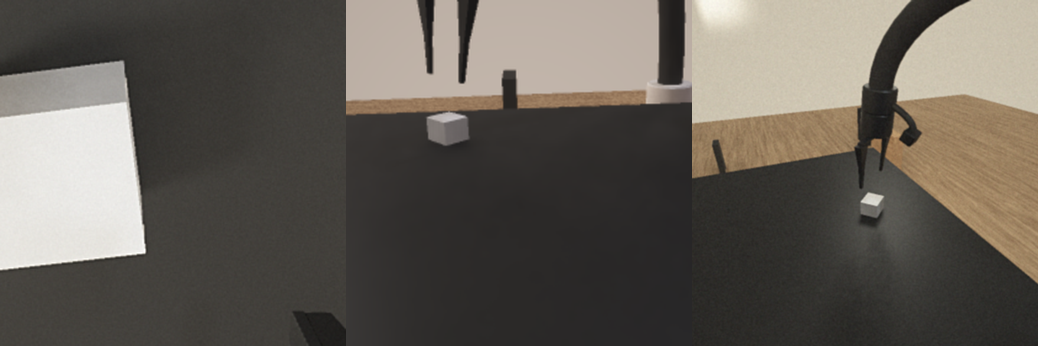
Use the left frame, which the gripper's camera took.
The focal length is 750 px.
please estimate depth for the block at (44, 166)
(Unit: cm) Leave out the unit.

18.6

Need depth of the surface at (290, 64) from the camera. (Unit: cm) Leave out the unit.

21.7

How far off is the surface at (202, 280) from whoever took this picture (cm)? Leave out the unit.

24.5

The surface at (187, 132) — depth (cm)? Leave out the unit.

22.3

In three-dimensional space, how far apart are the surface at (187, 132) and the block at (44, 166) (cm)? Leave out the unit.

5.3

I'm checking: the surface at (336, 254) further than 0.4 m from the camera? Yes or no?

No

